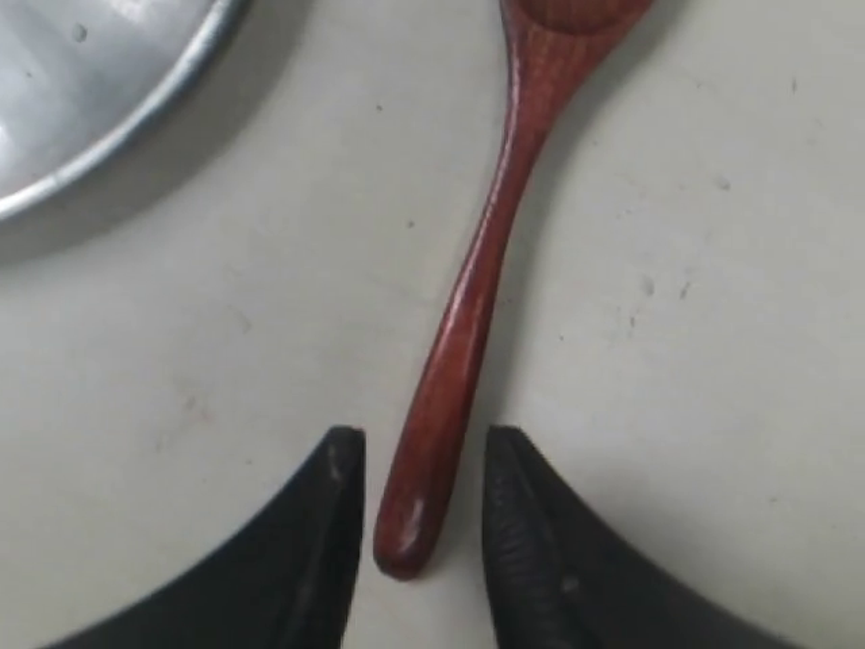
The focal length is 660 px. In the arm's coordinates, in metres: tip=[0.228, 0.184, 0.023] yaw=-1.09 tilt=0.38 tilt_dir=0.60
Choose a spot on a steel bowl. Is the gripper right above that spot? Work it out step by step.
Steel bowl: pixel (91, 68)
Where the gripper would land: (430, 450)
Offset right in the image ≈ -0.078 m
Offset up in the image ≈ 0.084 m
Image right, in the arm's axes = (cos(yaw), sin(yaw)) = (cos(-1.09), sin(-1.09)) = (0.462, -0.887)
Image up, in the arm's axes = (-sin(yaw), cos(yaw)) = (0.887, 0.462)
Move = offset right × image right + offset up × image up = -0.078 × (0.462, -0.887) + 0.084 × (0.887, 0.462) = (0.038, 0.108) m
New position = tip + move = (0.228, 0.184) + (0.038, 0.108) = (0.266, 0.292) m
Length of the move = √(0.038² + 0.108²) = 0.114 m
Lined up (within 0.02 m)? 0.114 ≥ 0.02, so no
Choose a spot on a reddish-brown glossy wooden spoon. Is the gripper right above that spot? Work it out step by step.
Reddish-brown glossy wooden spoon: pixel (560, 39)
Where the gripper would land: (430, 450)
Offset right in the image ≈ 0.026 m
Offset up in the image ≈ 0.087 m
Image right, in the arm's axes = (cos(yaw), sin(yaw)) = (cos(-1.09), sin(-1.09)) = (0.462, -0.887)
Image up, in the arm's axes = (-sin(yaw), cos(yaw)) = (0.887, 0.462)
Move = offset right × image right + offset up × image up = 0.026 × (0.462, -0.887) + 0.087 × (0.887, 0.462) = (0.089, 0.017) m
New position = tip + move = (0.228, 0.184) + (0.089, 0.017) = (0.317, 0.201) m
Length of the move = √(0.089² + 0.017²) = 0.091 m
Lined up (within 0.02 m)? 0.091 ≥ 0.02, so no
